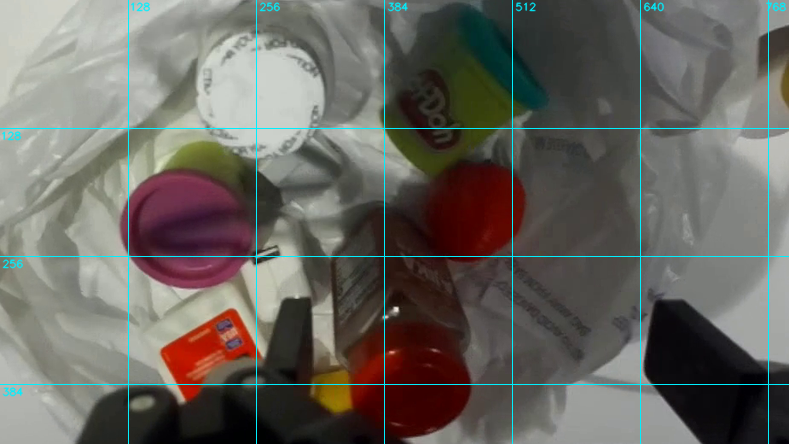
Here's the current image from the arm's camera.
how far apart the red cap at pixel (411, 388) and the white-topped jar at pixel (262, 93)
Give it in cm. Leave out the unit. 11.3
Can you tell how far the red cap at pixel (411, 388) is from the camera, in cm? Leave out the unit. 22.2
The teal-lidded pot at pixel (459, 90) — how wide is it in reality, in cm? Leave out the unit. 5.8
